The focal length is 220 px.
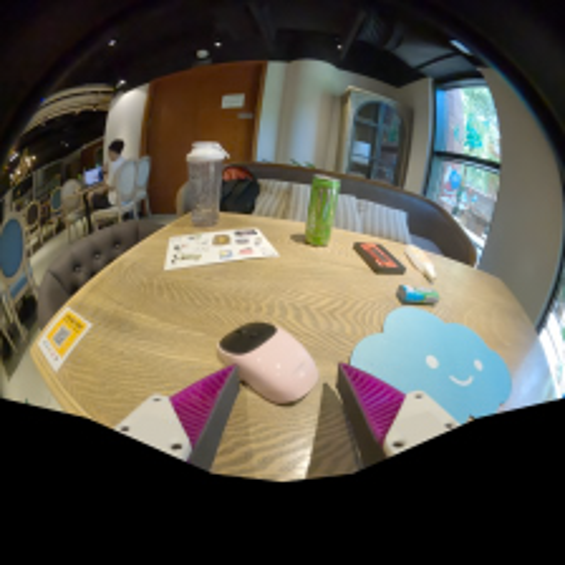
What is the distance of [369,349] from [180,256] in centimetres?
36.3

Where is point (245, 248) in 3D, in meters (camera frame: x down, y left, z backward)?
(-0.068, 0.076, -0.444)

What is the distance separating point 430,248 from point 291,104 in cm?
245.9

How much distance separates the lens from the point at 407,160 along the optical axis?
208.5 centimetres

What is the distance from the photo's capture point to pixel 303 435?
0.508 ft

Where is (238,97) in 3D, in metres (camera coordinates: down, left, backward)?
(-2.568, 0.620, -2.183)

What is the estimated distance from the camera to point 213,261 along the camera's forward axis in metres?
0.390

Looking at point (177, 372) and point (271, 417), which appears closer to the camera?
point (271, 417)

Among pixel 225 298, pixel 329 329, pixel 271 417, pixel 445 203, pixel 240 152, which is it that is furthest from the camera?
pixel 240 152

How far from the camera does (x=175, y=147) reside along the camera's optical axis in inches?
100.06

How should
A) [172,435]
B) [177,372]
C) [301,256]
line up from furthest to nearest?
[301,256] → [177,372] → [172,435]

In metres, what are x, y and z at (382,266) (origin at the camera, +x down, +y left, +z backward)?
(-0.032, -0.198, -0.410)

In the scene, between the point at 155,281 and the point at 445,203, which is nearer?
the point at 155,281

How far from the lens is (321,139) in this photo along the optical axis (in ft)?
7.836

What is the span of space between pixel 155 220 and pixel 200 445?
3.462 metres

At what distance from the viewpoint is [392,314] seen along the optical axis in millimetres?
303

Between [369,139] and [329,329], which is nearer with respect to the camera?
[329,329]

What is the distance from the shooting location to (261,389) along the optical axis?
18.0 centimetres

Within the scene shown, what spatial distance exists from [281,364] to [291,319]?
10.2 centimetres

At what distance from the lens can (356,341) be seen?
25.7 centimetres

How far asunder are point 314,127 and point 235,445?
305.2 cm

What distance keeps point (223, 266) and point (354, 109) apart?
2616 mm

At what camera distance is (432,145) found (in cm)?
159.6
